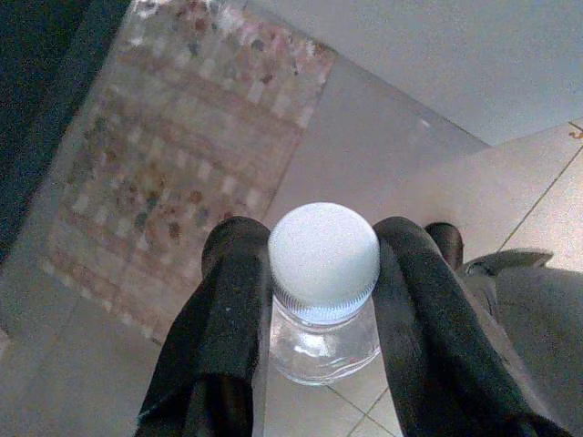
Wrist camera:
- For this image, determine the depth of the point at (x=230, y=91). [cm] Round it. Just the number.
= 66
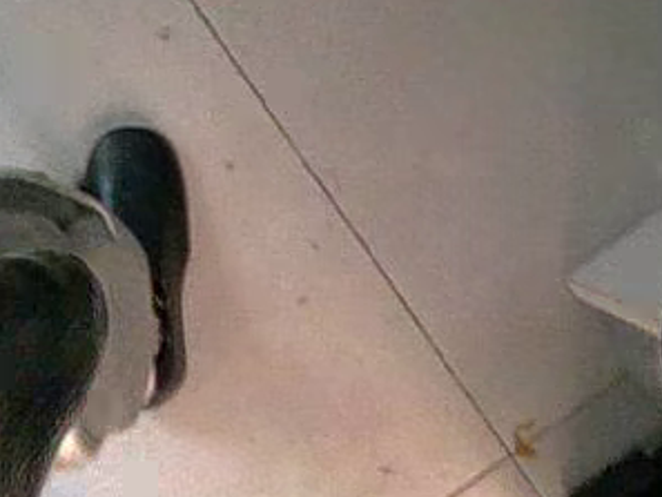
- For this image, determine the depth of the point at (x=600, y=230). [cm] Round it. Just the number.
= 65
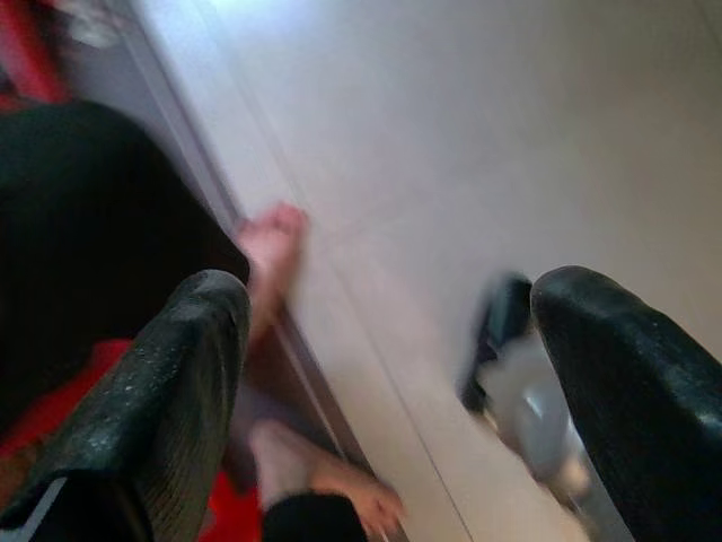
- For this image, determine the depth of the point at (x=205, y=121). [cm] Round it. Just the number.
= 68
